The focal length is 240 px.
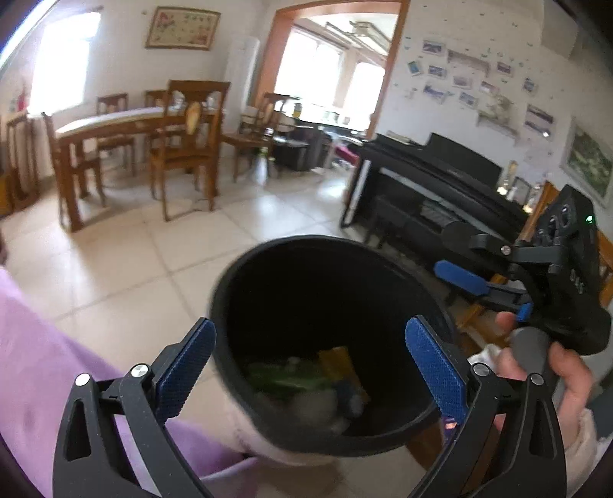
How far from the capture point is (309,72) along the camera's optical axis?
3327 millimetres

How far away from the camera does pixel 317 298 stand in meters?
0.378

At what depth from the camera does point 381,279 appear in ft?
1.131

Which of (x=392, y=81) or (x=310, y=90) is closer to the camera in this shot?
(x=392, y=81)

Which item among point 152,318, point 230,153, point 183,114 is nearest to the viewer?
point 152,318

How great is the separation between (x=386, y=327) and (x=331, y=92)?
4.882m

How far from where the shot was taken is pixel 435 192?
1409 millimetres

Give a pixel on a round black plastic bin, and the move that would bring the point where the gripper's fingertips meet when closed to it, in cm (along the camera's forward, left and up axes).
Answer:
(329, 344), offset (28.5, -4.2, -12.6)

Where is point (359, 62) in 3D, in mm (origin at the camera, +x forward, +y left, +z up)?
(3490, -1067, 3930)

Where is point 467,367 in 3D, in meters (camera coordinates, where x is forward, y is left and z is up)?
(0.064, -0.058, -0.040)

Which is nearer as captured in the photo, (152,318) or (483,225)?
(152,318)

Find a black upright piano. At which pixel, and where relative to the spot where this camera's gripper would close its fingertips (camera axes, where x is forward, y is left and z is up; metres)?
[433, 180], offset (1.252, -0.861, 0.554)

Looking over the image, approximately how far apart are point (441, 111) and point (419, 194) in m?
0.863

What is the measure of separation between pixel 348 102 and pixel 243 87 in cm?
225.4

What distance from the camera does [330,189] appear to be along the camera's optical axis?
9.775 feet

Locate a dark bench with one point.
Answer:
(394, 218)

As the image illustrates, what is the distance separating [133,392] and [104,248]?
71.09 inches

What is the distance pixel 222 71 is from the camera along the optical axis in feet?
8.541

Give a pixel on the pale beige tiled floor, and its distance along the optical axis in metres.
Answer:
[153,245], 1.378 metres

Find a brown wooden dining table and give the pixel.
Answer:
(115, 126)

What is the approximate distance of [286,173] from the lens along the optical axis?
3.104 metres

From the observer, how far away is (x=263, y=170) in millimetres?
2990
